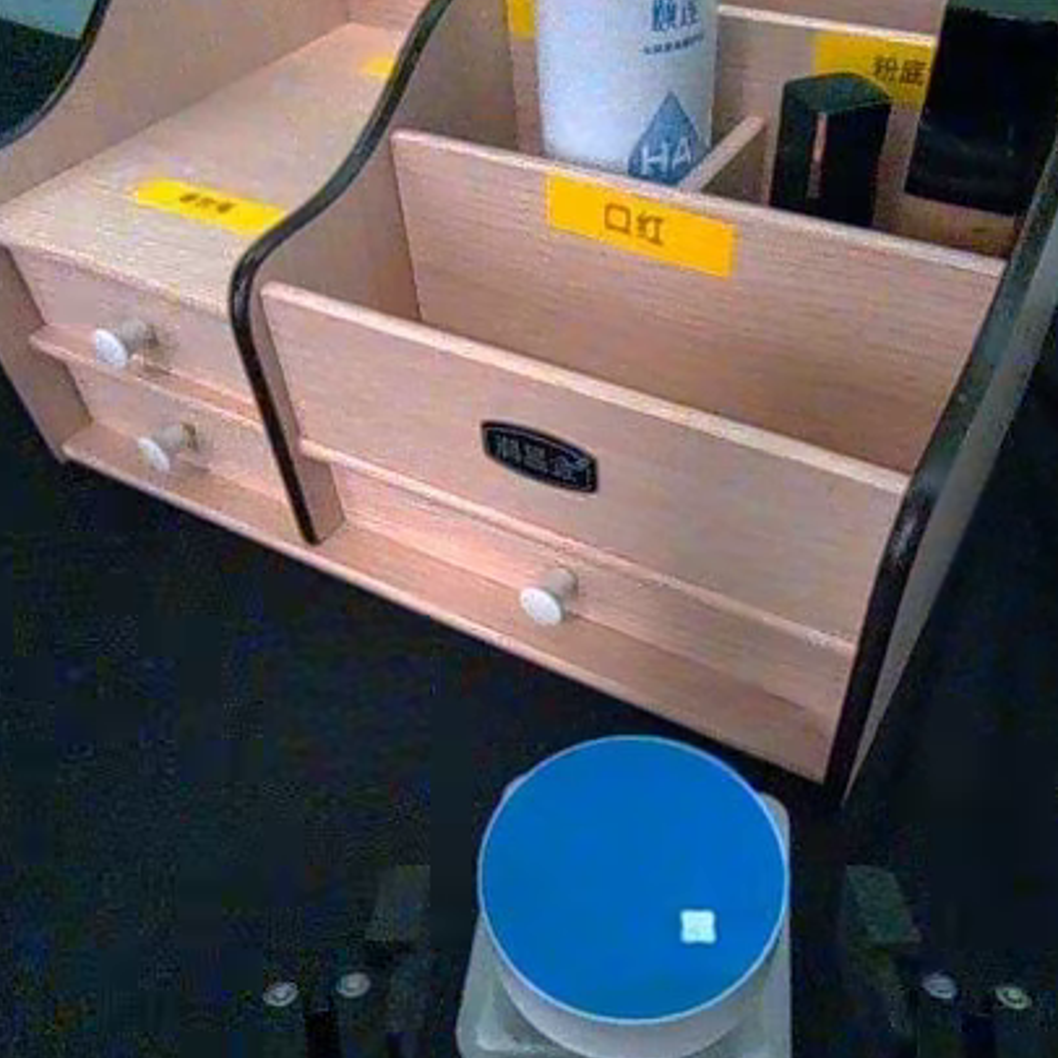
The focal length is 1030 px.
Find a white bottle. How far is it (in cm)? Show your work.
Position in the image: (629, 19)
Endpoints: (538, 66), (712, 66)
Span in pixels = 712 - 538 = 174 px
Physical span ≈ 4.2 cm
Distance = focal length * physical span / span in pixels = 1030 * 4.2 / 174 = 24.9 cm
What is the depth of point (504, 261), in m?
0.275
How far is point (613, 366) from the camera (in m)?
0.281
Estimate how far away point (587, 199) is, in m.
0.249
